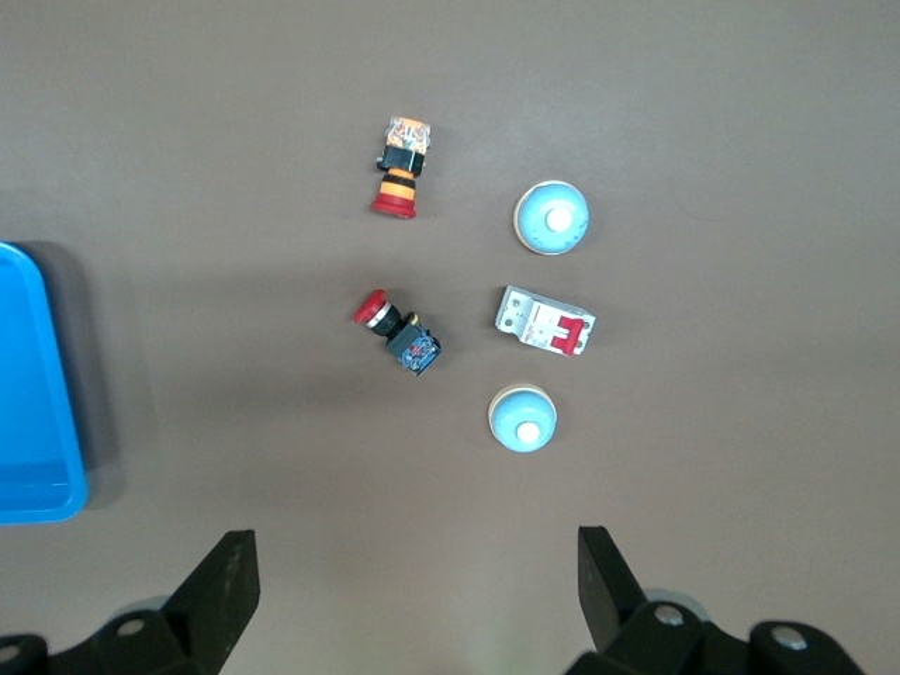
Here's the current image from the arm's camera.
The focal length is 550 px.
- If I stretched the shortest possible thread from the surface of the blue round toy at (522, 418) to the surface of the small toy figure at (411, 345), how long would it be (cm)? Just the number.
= 6.9
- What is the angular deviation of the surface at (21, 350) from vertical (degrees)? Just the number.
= 90
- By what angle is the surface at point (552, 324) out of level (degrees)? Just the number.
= 6
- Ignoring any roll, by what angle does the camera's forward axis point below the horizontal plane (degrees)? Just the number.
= 76
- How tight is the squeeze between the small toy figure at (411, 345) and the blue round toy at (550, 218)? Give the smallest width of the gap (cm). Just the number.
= 11.1
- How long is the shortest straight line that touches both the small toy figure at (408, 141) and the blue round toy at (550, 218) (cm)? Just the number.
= 8.3
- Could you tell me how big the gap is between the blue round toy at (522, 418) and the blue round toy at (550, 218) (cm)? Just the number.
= 12.3
